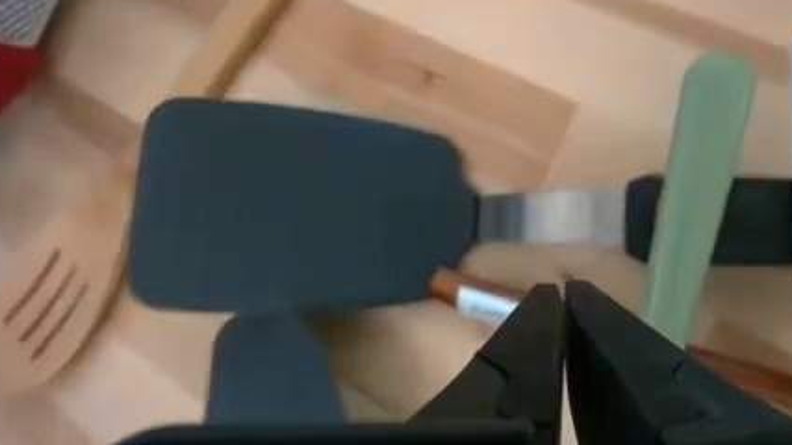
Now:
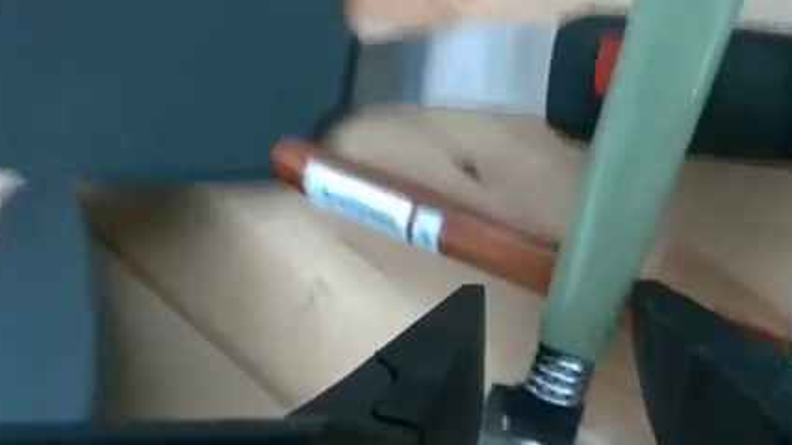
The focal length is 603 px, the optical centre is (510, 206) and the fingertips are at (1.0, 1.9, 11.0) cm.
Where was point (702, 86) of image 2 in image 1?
[718, 215]
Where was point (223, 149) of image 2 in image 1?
[395, 280]
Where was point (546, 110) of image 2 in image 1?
[624, 242]
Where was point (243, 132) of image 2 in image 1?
[402, 263]
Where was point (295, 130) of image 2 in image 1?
[442, 261]
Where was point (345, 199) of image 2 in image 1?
[488, 311]
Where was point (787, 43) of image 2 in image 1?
[774, 183]
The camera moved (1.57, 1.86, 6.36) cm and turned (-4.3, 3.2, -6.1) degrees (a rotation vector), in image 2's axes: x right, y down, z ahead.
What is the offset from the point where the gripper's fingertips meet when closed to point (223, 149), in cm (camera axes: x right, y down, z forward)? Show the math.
In image 1: (395, 280)
Lens distortion: small
Corrected for the turn = (395, 280) rotated by (4.3, -3.2, 6.1) degrees = (356, 221)
Parallax in x = 356 - 223 = 133 px
Pixels from centre = 356 - 510 = -154 px
Depth = (focal length * move right - pixels from centre * move ahead) / parallax = (603 * 1.57 - (-154) * 6.36) / 133 = (946.71 - (-979.44)) / 133 = 1926.15 / 133 = 14.5 cm
Right of the camera = (x - centre x) * depth / focal length = (223 - 510) * 14.5 / 603 = -6.9 cm
Down from the camera = (y - centre y) * depth / focal length = (149 - 206) * 14.5 / 603 = -1.4 cm
Offset = (right, down, depth) - fingertips = (-6.9, -1.4, 14.5) - (1.0, 1.9, 11.0) = (-7.9, -3.3, 3.5) cm
Between the fingers? no
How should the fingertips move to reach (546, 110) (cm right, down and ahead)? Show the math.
In image 1: (624, 242)
Lens distortion: small
Corrected for the turn = (624, 242) rotated by (4.3, -3.2, 6.1) degrees = (587, 207)
Parallax in y = 207 - 110 = 97 px
Pixels from centre = 207 - 206 = 1 px
Depth = (focal length * move down - pixels from centre * move ahead) / parallax = (603 * 1.86 - 1 * 6.36) / 97 = (1121.58 - 6.36) / 97 = 1115.22 / 97 = 11.5 cm
Right of the camera = (x - centre x) * depth / focal length = (546 - 510) * 11.5 / 603 = 0.7 cm
Down from the camera = (y - centre y) * depth / focal length = (110 - 206) * 11.5 / 603 = -1.8 cm
Offset = (right, down, depth) - fingertips = (0.7, -1.8, 11.5) - (1.0, 1.9, 11.0) = (-0.3, -3.7, 0.5) cm
Between the fingers? no
